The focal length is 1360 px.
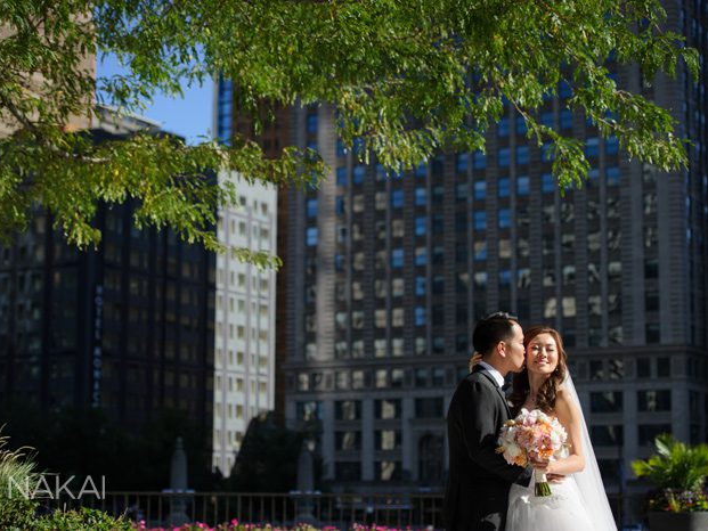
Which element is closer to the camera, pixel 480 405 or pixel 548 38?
pixel 480 405

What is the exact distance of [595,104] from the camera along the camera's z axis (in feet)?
52.1

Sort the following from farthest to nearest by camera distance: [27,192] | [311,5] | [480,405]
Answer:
[27,192] → [311,5] → [480,405]

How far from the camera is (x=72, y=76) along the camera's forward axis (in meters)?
18.0

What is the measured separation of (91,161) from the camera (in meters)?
17.6

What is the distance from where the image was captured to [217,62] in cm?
1834

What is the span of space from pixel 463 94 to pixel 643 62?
101 inches

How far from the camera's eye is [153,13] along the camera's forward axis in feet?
57.7

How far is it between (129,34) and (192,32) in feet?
2.87

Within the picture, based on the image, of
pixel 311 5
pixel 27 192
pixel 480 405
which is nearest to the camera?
pixel 480 405

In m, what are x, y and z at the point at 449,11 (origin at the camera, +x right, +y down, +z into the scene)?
(1.09, -2.89, 15.44)

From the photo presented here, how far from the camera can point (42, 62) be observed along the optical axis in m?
17.2

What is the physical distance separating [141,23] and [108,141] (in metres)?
1.62

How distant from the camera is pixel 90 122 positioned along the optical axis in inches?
776

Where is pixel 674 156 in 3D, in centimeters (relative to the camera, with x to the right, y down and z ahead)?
(388, -132, 1645)

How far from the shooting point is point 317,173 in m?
19.7

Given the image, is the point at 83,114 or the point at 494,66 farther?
the point at 83,114

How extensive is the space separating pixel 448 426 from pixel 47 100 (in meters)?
11.5

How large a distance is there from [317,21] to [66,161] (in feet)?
13.5

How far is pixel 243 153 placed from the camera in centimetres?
1880

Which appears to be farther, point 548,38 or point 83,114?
point 83,114

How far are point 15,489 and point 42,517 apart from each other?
56 centimetres

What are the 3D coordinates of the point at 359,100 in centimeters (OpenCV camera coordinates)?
(8, -231, 1897)
